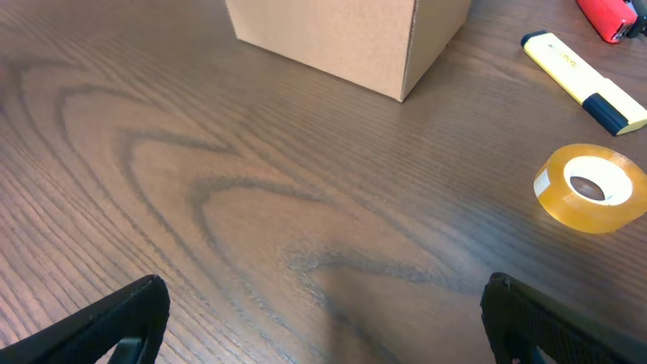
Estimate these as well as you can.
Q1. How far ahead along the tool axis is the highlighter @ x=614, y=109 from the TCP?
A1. 16.0 cm

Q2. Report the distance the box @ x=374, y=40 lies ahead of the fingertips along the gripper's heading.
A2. 19.0 cm

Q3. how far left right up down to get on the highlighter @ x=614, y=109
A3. right 20.7 cm / up 2.1 cm

